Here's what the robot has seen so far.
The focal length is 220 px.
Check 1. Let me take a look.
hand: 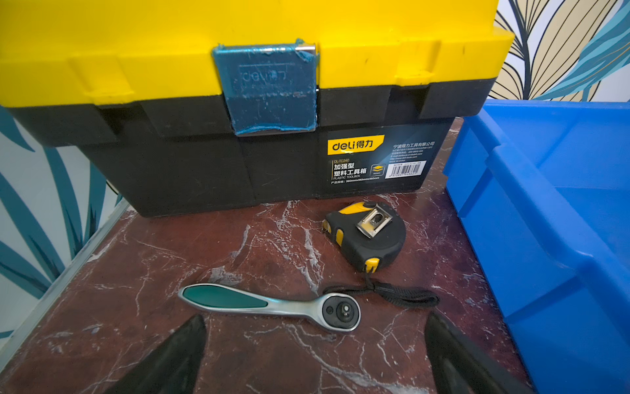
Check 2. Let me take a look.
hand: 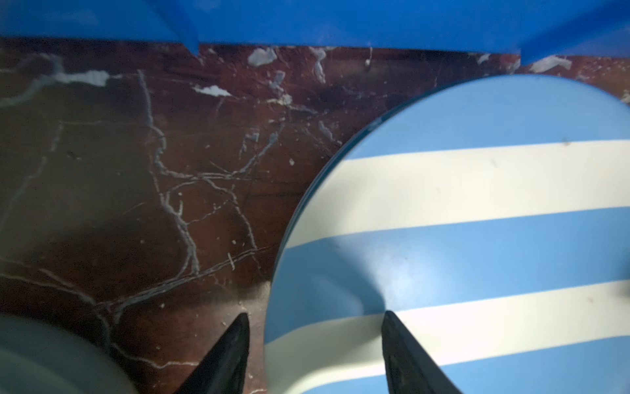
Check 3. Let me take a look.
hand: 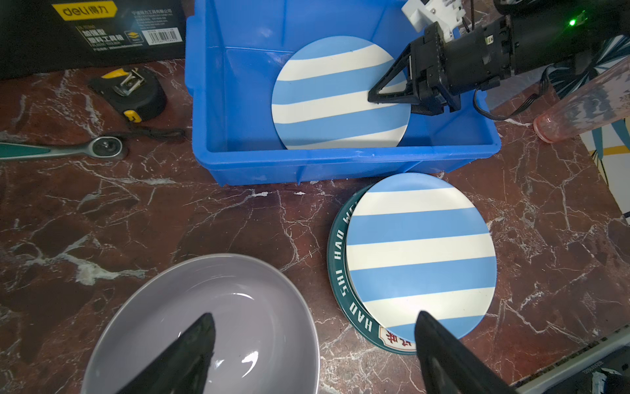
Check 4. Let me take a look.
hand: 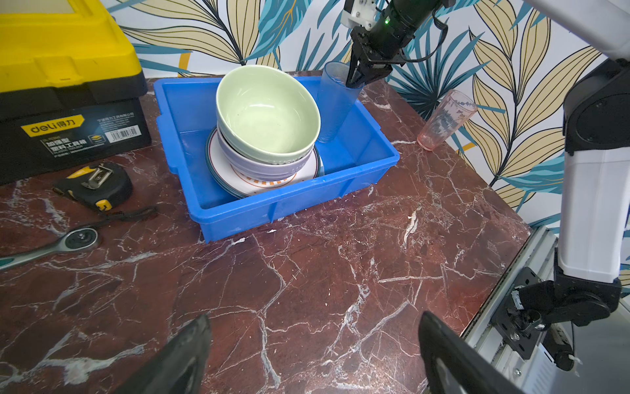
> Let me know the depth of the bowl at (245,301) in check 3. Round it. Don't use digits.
Twenty-six centimetres.
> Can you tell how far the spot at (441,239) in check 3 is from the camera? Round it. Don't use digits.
Thirty-one centimetres.
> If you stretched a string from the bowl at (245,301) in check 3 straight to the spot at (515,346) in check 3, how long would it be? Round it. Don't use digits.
Thirty-nine centimetres.
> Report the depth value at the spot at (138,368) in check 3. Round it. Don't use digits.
Seventeen centimetres.
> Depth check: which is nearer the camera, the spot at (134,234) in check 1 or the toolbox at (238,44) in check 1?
The toolbox at (238,44) in check 1.
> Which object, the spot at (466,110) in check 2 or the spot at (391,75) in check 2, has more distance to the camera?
The spot at (391,75) in check 2.
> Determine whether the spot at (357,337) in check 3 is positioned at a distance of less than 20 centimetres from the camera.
Nope.
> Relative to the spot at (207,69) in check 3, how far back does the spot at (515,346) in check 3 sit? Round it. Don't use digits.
Nine centimetres.
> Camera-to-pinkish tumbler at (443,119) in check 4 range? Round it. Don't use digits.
Fifty-seven centimetres.
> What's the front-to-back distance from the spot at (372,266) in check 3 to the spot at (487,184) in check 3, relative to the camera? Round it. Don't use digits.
Ten centimetres.
